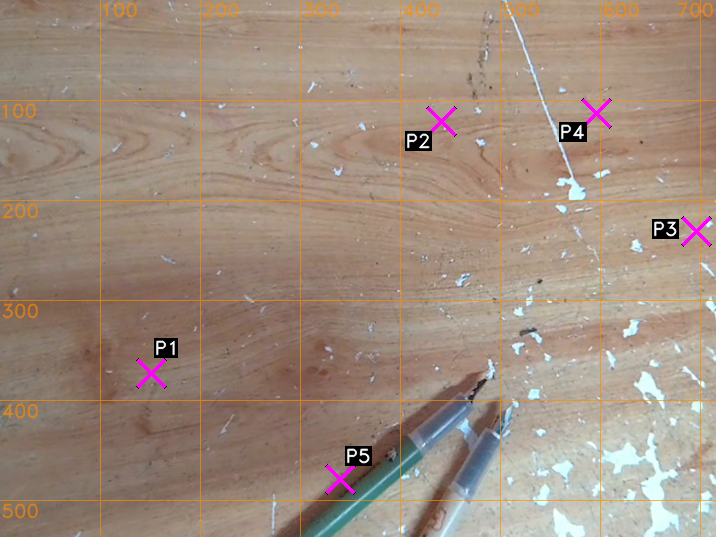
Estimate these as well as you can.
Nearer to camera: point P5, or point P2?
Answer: point P5
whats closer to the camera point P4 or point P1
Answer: point P1
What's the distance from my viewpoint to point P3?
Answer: 26.1 cm
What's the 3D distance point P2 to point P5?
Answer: 18.0 cm
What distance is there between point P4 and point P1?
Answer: 26.7 cm
